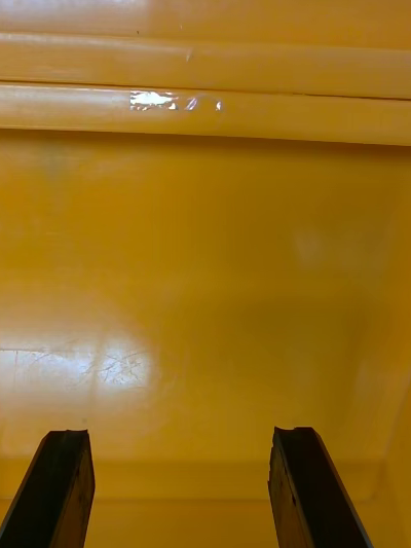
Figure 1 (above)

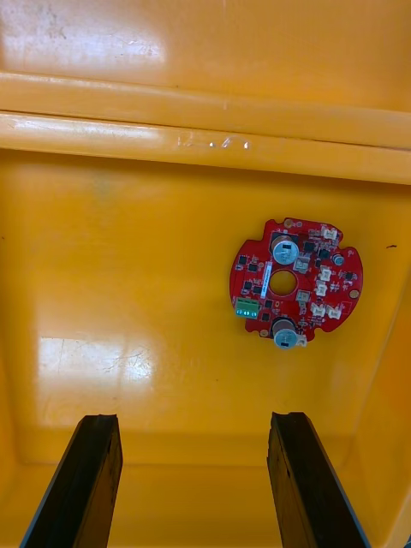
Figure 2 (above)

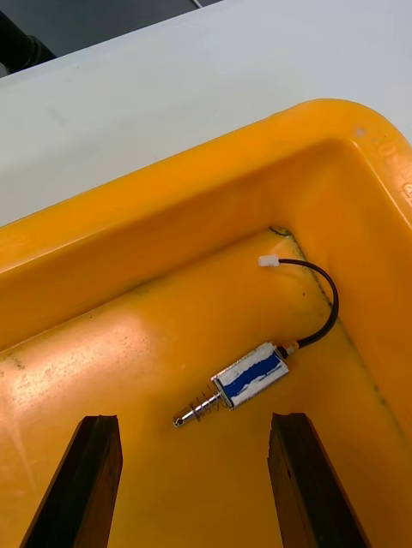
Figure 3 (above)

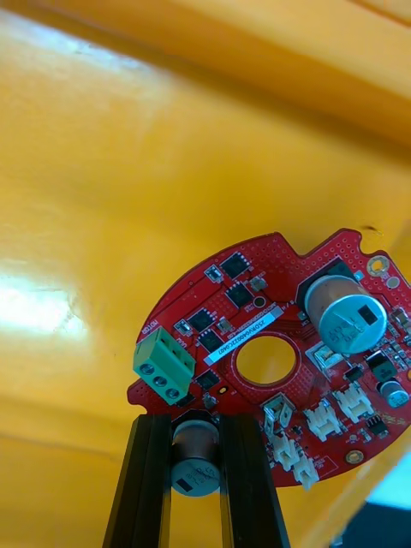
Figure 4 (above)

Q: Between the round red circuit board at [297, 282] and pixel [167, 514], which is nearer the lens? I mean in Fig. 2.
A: the round red circuit board at [297, 282]
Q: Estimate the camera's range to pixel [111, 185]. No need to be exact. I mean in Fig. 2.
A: about 21 centimetres
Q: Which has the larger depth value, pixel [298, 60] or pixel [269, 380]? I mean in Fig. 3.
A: pixel [298, 60]
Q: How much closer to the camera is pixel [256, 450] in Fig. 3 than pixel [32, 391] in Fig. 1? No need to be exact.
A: 11 centimetres
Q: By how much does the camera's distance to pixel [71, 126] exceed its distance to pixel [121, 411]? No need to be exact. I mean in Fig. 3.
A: about 4 centimetres
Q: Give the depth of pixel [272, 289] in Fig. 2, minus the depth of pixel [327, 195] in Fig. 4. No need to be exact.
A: 7 centimetres
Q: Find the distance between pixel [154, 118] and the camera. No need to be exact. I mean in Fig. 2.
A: about 14 centimetres
